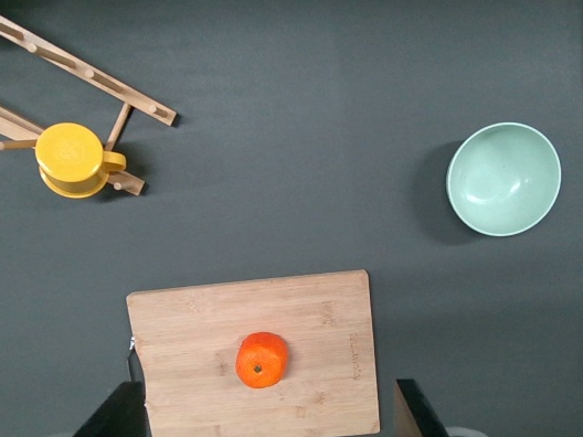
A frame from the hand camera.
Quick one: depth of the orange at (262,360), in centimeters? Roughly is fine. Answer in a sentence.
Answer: The orange at (262,360) lies at roughly 54 cm from the camera.
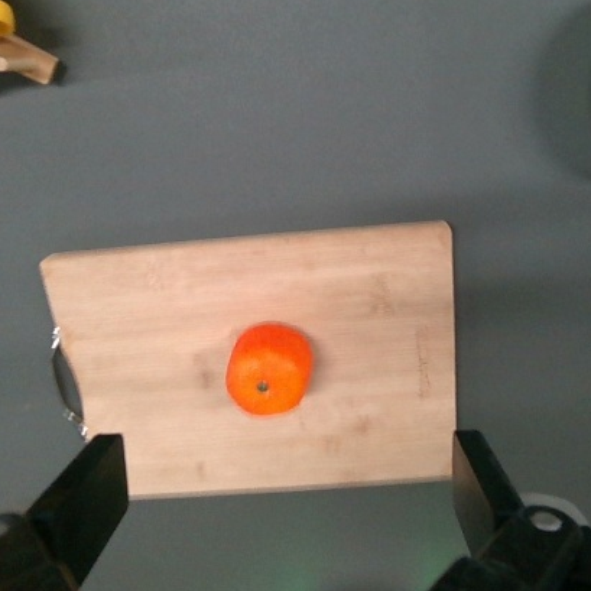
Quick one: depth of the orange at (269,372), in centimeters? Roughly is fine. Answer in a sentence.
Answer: The orange at (269,372) lies at roughly 42 cm from the camera.
